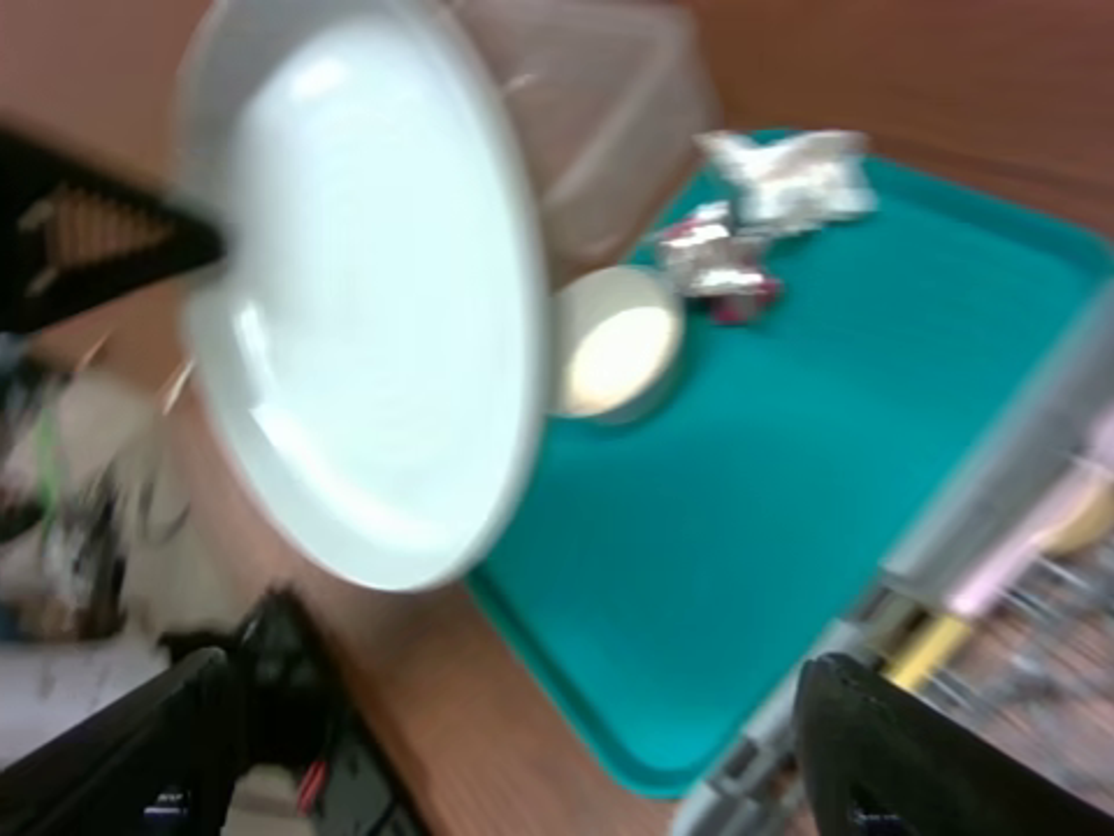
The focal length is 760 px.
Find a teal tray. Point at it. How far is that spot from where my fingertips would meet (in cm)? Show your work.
Where the fingertips would meet: pixel (516, 692), depth ≈ 9.5 cm
Teal tray: pixel (713, 519), depth ≈ 48.7 cm
Forward = object depth − fingertip depth = 48.7 − 9.5 = 39.2 cm
Right of the fingertips ≈ 12.6 cm
Down from the fingertips ≈ 3.2 cm
Straight-line distance = √(forward² + right² + down²) = √(39.2² + 12.6² + 3.2²) = 41.3 cm
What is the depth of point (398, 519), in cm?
25.6
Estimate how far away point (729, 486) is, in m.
0.489
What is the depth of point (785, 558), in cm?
45.0
